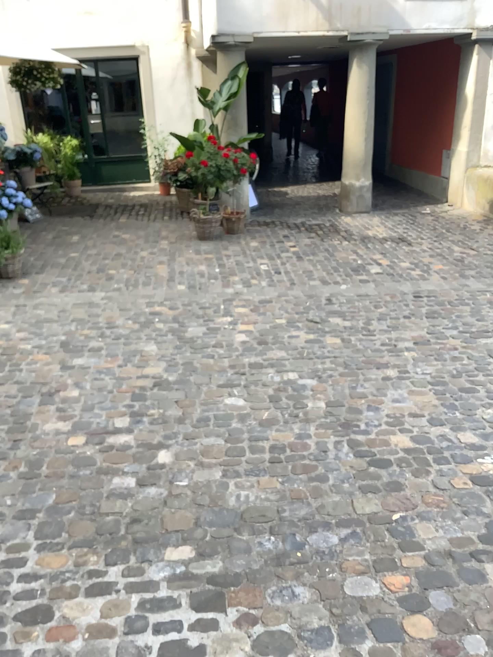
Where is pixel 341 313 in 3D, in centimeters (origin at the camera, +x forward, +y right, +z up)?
(424, 74, 6)

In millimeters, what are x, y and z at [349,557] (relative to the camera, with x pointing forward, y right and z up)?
(1951, 367, -833)

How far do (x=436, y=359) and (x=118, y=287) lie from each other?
2.71m

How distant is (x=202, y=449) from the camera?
2.57m

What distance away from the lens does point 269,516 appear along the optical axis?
2154 millimetres

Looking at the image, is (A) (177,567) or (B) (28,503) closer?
(A) (177,567)

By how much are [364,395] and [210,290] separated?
80.1 inches

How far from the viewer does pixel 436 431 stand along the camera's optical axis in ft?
8.91

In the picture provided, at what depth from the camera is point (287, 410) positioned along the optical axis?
2902mm

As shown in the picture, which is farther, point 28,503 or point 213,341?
point 213,341

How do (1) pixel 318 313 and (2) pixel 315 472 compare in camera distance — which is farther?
(1) pixel 318 313

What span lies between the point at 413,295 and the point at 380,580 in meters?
3.15

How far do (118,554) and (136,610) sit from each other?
26 centimetres

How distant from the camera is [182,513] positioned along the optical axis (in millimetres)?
2162

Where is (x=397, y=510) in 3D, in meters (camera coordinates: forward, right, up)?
(2.18, 0.60, -0.75)

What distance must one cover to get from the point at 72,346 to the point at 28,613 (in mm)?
2101

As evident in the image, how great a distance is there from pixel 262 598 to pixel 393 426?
1.24 metres

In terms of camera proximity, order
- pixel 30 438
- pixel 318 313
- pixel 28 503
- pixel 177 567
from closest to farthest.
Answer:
1. pixel 177 567
2. pixel 28 503
3. pixel 30 438
4. pixel 318 313

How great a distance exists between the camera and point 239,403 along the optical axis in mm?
2979

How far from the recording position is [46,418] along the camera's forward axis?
2789 mm

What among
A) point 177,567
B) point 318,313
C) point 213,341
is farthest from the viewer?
point 318,313

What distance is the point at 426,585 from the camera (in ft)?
6.06

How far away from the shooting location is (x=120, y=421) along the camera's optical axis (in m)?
2.78
